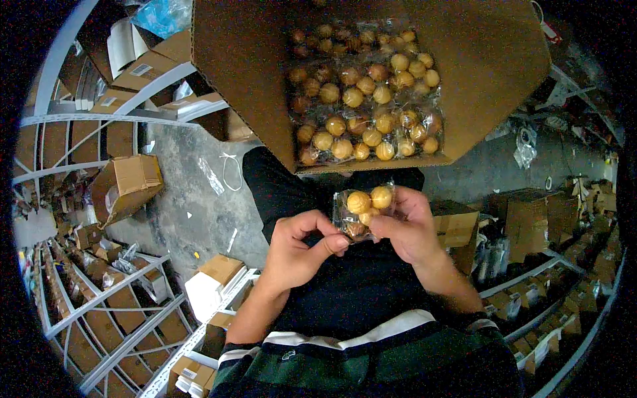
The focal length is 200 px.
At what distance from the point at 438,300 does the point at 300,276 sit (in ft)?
0.751

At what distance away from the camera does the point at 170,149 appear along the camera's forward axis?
3.629ft

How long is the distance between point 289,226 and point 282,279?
69 mm

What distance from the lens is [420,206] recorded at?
22.8cm

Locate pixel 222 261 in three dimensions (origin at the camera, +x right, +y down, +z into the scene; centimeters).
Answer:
(-62.7, 41.7, 112.6)

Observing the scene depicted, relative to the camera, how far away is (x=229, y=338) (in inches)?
11.11

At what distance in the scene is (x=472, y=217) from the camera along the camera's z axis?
717 millimetres

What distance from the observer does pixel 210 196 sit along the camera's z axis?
1.112m

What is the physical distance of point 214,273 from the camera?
1010 millimetres

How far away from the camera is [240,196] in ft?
3.595

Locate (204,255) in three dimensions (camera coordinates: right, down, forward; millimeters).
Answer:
(-806, 411, 1183)

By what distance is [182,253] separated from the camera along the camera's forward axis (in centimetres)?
119.5

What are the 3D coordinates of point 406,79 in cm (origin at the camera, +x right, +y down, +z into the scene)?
(9.9, -13.7, 19.8)

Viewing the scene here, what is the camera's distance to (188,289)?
0.815 m

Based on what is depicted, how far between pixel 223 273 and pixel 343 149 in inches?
42.71
